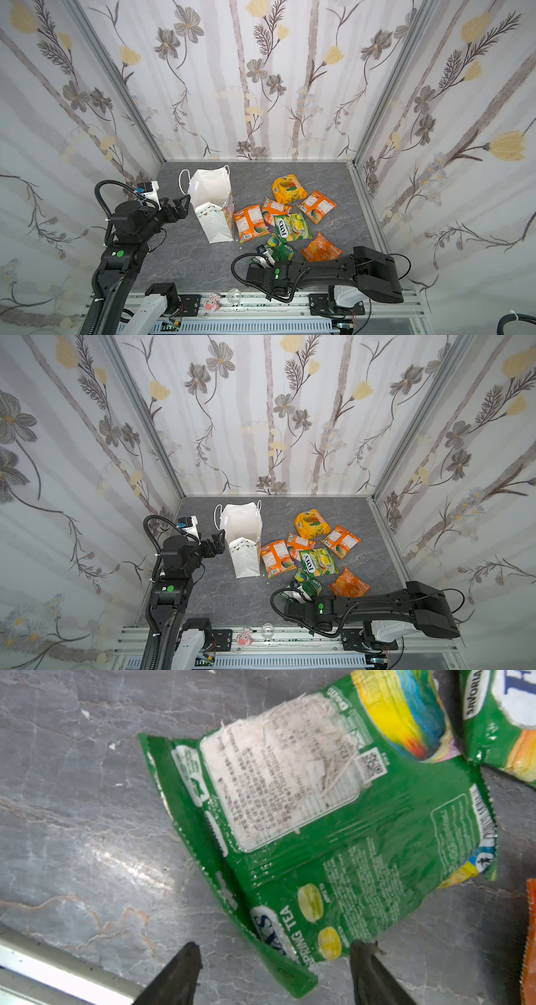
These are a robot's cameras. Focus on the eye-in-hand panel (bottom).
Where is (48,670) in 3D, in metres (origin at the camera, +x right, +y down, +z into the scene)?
(-0.112, -0.080, 0.115)

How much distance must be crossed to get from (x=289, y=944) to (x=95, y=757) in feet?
0.433

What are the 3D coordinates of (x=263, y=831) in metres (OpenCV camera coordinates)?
(-0.002, -0.003, 0.104)

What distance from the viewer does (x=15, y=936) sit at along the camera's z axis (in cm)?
12.2

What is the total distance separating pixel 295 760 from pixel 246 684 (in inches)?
2.31

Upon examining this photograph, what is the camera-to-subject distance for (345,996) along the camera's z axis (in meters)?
0.089

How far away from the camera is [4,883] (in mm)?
120

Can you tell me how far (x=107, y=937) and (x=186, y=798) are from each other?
85 mm

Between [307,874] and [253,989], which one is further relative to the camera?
[253,989]

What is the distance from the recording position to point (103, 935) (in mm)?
126

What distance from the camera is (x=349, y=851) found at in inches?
4.14

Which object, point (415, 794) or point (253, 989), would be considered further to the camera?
point (253, 989)

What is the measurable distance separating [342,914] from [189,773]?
96 millimetres

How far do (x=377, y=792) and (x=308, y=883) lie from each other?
51 mm

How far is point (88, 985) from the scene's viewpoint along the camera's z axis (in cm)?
12.6

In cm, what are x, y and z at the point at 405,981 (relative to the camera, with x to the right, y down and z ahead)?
(8.7, 8.6, 14.7)

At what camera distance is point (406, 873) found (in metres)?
0.111

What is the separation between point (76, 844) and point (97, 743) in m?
0.050

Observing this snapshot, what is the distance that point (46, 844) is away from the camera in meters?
0.120

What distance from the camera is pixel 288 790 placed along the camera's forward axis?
10.3cm

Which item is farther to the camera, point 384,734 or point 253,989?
point 253,989
